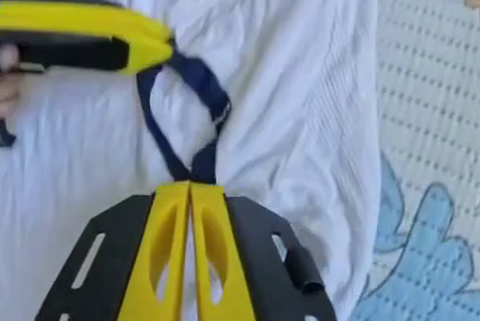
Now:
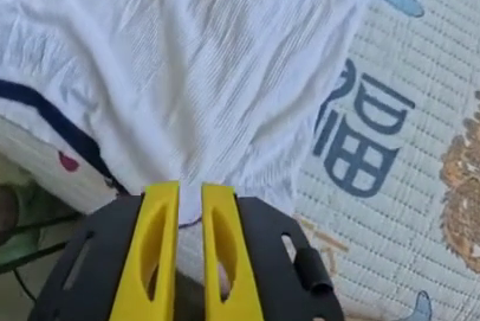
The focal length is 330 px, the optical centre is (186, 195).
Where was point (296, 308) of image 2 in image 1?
on the gripper
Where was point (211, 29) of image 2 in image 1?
out of view
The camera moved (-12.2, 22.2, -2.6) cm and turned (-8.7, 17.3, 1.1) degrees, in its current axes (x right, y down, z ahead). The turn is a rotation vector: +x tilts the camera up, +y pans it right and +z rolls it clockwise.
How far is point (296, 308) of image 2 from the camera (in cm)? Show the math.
In image 1: it moves with the camera, so can't triangulate
Depth ≈ 7.3 cm
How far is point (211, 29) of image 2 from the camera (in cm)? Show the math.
In image 1: out of view, so can't triangulate
Depth ≈ 21.3 cm
